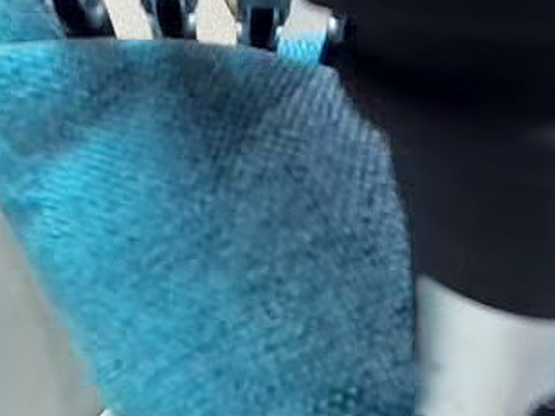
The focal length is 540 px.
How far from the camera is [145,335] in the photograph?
4.73 inches

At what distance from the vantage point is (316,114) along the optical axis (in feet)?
0.383

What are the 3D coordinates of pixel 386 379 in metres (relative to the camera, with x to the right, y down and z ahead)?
(0.020, 0.032, 0.103)

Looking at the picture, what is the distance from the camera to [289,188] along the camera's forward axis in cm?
11.5

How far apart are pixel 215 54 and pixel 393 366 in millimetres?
75

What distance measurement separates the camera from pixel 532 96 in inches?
1.83

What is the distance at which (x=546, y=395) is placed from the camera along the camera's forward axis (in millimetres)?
77

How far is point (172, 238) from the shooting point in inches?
4.71

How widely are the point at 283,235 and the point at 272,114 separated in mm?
26

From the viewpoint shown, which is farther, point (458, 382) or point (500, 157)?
point (458, 382)

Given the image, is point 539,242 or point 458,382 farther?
point 458,382

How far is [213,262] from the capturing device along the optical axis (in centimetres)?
11.8

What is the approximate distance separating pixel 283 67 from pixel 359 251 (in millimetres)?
45

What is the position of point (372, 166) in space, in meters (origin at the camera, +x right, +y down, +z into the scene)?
(0.020, -0.009, 0.114)

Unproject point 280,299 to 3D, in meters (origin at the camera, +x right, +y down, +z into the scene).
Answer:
(0.000, 0.019, 0.113)

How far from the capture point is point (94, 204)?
123 mm

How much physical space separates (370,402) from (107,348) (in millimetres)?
60

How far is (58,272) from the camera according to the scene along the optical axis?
0.127m

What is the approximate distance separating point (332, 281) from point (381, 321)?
0.012m

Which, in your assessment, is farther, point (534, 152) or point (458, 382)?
point (458, 382)
